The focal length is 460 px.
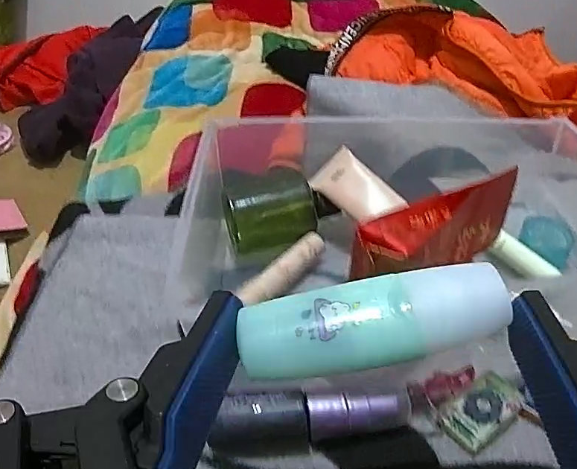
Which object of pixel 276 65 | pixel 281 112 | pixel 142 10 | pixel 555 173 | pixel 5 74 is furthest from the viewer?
pixel 142 10

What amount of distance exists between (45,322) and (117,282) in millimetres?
54

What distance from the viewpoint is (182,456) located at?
7.6cm

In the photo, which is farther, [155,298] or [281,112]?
[281,112]

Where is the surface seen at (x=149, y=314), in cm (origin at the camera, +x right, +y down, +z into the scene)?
(-8.0, 4.6, 24.9)

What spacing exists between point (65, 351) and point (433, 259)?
7.82 inches

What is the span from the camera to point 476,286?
0.359ft

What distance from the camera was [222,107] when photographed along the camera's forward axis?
59.8 centimetres

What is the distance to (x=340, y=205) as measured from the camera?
28.0cm

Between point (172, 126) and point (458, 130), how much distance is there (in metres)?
0.399

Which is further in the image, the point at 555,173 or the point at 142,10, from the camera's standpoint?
the point at 142,10

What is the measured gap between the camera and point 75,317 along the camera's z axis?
0.246 meters

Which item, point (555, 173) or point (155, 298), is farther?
point (555, 173)

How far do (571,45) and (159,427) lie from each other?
2.302 meters

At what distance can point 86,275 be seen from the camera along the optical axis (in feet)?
0.893

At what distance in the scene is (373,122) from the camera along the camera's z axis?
0.281 metres

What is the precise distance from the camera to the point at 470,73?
1.642 ft

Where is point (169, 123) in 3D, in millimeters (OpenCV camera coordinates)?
(-160, -140, 577)

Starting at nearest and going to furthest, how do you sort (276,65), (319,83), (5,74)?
(319,83) → (276,65) → (5,74)

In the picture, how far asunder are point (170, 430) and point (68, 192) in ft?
2.507

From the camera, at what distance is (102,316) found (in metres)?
0.247

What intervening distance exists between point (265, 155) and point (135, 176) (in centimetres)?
27.9

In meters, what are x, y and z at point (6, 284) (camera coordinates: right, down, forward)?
(-0.420, 0.084, 0.580)
